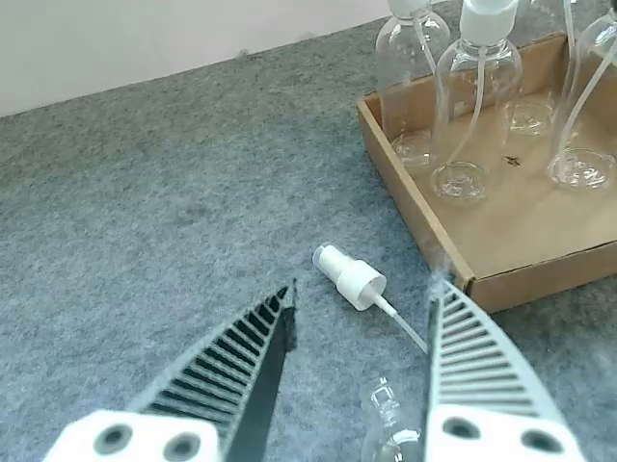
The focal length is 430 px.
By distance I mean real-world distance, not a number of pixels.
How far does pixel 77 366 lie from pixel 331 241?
6.51 inches

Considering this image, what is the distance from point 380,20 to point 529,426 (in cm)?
41.9

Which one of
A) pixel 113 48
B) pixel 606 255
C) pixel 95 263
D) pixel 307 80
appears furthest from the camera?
pixel 113 48

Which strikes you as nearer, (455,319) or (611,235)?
(455,319)

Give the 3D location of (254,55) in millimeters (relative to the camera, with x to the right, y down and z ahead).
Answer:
(-53, -171, 427)

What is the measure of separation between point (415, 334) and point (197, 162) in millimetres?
216

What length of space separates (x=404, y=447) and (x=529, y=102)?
0.806ft

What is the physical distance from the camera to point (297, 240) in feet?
0.908

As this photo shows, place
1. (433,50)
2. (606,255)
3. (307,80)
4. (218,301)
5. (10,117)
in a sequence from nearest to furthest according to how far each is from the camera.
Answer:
(606,255)
(433,50)
(218,301)
(307,80)
(10,117)

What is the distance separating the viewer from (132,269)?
0.947 ft

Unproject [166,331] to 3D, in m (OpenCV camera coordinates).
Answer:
(-0.083, 0.059, 0.255)

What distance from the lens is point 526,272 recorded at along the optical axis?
0.194 meters

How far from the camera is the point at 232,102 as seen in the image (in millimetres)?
385

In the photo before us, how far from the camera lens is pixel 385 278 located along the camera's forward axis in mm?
233

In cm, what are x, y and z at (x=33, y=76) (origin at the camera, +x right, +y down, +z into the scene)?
(-26.8, -15.0, 42.4)

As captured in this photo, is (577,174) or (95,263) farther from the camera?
(95,263)

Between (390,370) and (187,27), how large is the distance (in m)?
0.356

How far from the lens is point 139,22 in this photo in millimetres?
399

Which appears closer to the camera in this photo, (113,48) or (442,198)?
(442,198)

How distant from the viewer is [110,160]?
1.206ft

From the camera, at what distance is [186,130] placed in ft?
1.222

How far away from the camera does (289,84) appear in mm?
385

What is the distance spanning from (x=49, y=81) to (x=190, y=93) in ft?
0.484
